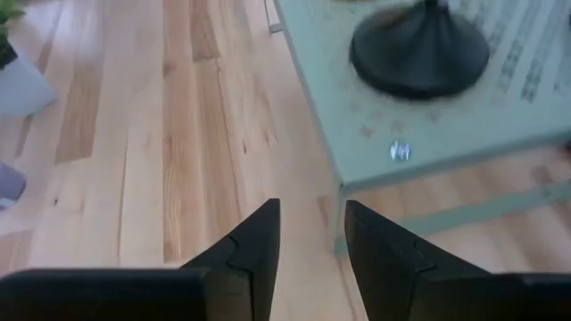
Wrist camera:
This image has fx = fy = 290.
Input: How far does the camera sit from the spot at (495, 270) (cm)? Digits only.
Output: 24.0
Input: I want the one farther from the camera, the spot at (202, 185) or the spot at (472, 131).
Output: spot at (202, 185)
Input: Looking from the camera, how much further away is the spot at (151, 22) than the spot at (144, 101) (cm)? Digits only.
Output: 8.2
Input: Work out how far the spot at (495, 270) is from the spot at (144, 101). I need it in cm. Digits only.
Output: 42.0
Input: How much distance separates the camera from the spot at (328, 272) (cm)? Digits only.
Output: 25.4
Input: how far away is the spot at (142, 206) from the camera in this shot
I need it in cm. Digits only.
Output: 30.4
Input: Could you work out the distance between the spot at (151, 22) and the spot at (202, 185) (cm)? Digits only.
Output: 31.5
